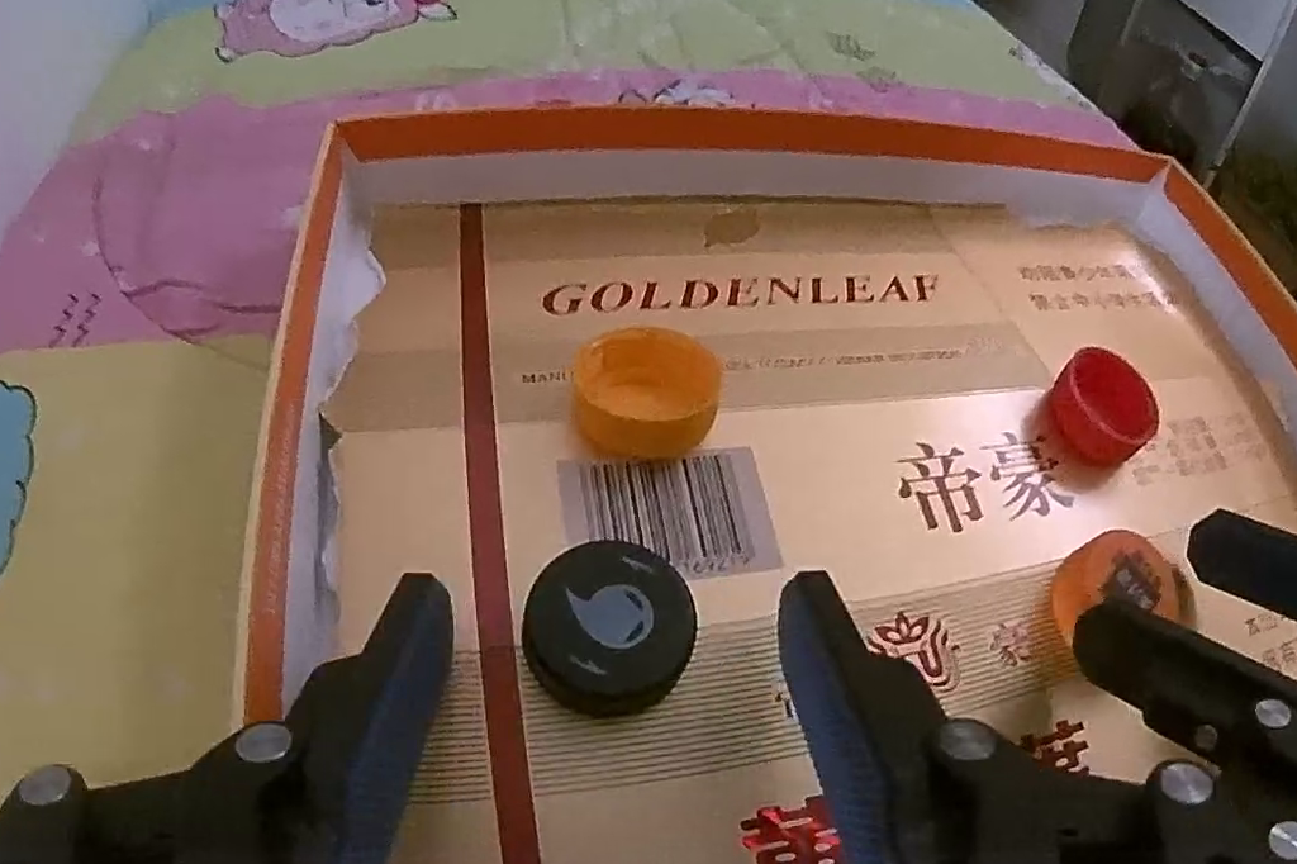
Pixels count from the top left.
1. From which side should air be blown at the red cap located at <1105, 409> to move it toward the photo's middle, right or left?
right
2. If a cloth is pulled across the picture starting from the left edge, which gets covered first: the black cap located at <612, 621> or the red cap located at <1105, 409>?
the black cap
